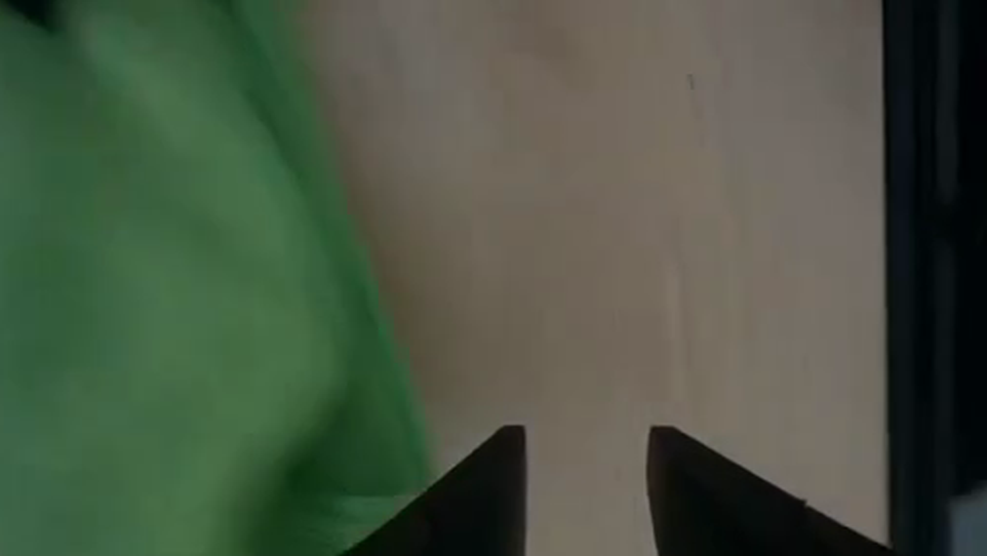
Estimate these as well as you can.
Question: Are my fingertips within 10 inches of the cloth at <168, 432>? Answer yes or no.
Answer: Yes.

